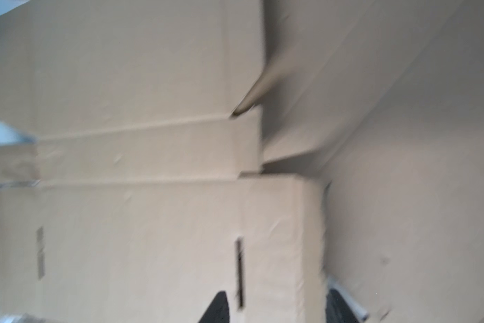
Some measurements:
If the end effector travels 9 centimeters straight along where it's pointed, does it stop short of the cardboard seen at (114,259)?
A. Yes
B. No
A
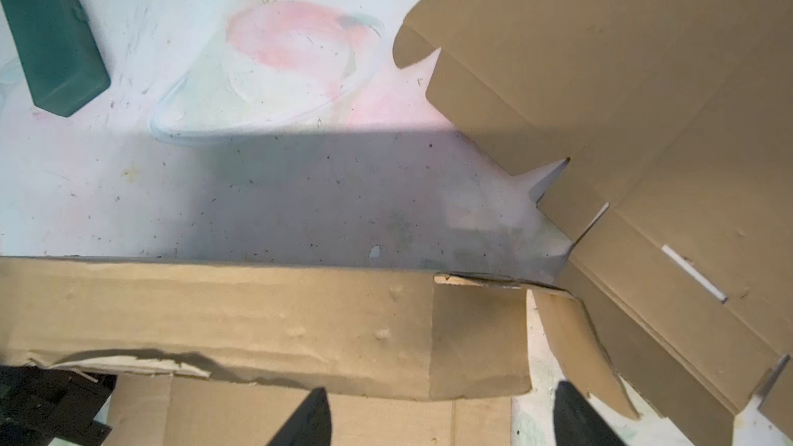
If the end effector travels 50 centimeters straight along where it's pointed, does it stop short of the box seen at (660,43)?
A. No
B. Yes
A
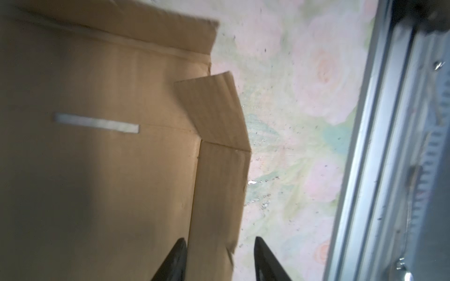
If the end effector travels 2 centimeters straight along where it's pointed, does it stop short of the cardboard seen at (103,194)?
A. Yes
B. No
A
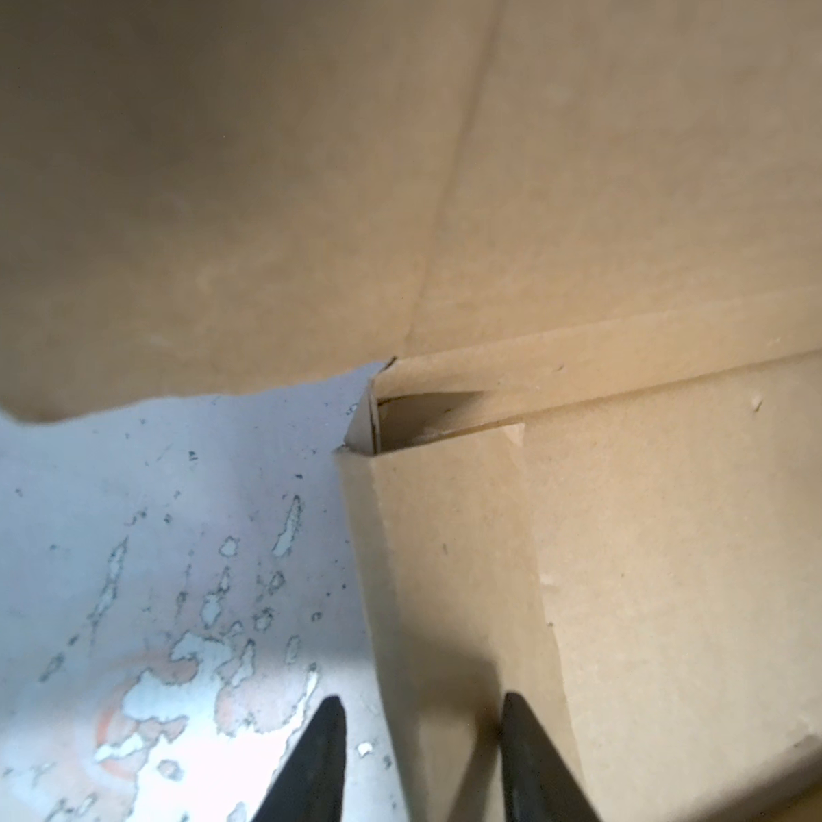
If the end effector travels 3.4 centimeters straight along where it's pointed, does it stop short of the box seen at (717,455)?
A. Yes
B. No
A
